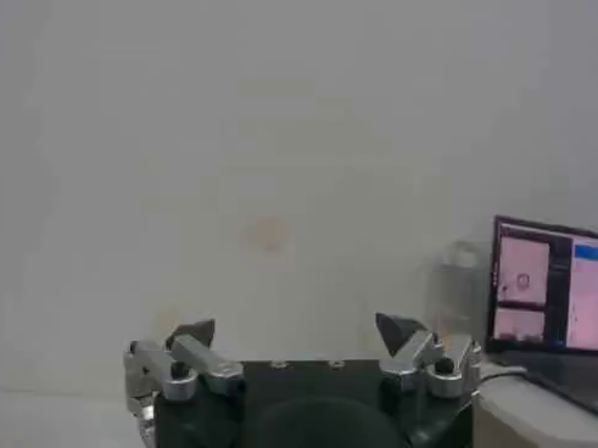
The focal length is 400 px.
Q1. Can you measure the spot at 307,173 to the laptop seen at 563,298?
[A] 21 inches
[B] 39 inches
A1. [A]

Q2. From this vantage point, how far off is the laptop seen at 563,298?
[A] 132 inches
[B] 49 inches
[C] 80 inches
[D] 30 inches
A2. [D]

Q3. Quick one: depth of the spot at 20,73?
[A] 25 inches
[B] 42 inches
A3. [A]

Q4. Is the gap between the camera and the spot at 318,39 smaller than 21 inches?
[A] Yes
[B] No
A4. [B]

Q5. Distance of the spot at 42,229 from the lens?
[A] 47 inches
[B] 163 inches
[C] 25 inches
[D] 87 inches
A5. [C]

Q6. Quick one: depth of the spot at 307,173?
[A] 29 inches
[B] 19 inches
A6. [A]

